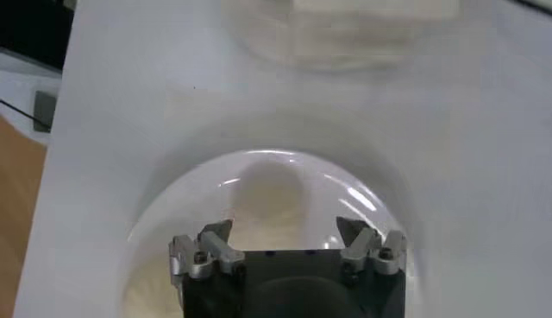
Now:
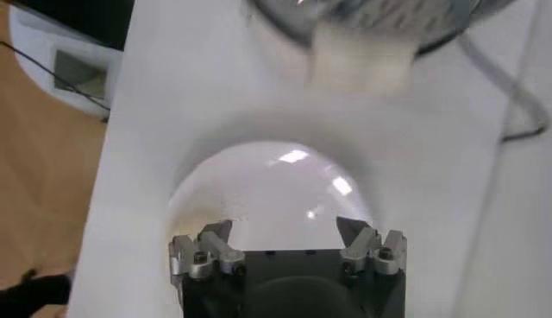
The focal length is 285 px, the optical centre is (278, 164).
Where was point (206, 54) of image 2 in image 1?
[169, 52]
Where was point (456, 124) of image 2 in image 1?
[494, 103]
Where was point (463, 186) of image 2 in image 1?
[519, 183]
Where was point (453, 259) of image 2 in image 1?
[525, 286]
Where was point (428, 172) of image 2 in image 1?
[468, 169]
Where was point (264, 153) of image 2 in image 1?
[249, 165]
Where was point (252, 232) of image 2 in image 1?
hidden
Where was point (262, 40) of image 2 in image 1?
[236, 29]
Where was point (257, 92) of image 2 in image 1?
[235, 91]
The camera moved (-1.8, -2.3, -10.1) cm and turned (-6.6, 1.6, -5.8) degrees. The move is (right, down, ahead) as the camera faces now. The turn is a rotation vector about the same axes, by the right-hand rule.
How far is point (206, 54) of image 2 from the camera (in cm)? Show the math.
Same point in image 1: (169, 52)
Lens distortion: small
With the camera's turn undone = (169, 52) rotated by (6.6, -1.6, 5.8) degrees = (168, -1)
Shift in y = -1 − 54 = -55 px
Pixels from centre = -1 − 164 = -165 px
Depth = (focal length × move down − pixels from centre × move ahead) / shift = (285 × (-2.3) − (-165) × (-10.1)) / (-55) = (-655.5 − 1666.5) / (-55) = -2322 / (-55) = 42.2 cm
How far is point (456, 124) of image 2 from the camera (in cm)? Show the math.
Same point in image 1: (494, 103)
Lens distortion: small
With the camera's turn undone = (494, 103) rotated by (6.6, -1.6, 5.8) degrees = (494, 92)
Shift in x = 494 − 456 = 38 px
Pixels from centre = 494 − 278 = 216 px
Depth = (focal length × move right − pixels from centre × move ahead) / shift = (285 × (-1.8) − 216 × (-10.1)) / 38 = (-513 − (-2181.6)) / 38 = 1668.6 / 38 = 43.9 cm
